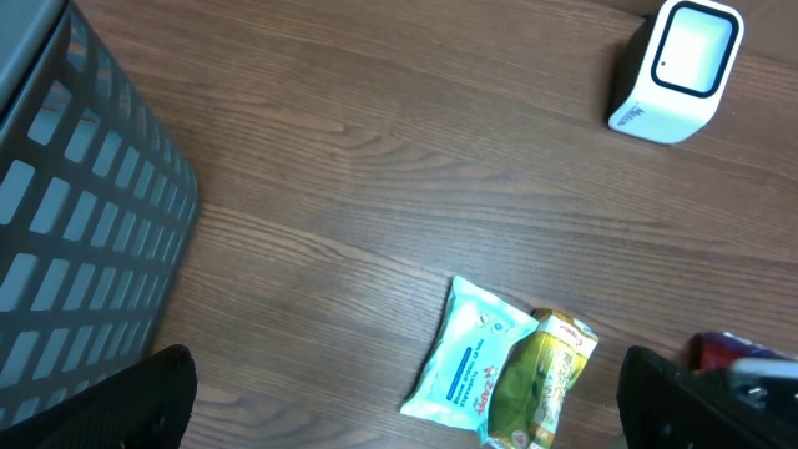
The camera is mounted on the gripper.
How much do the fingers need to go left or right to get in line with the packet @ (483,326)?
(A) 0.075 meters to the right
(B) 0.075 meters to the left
(A)
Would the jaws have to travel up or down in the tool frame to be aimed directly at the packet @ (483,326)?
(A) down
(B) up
(A)
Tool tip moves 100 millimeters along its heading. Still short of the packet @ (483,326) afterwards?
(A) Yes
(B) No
(A)
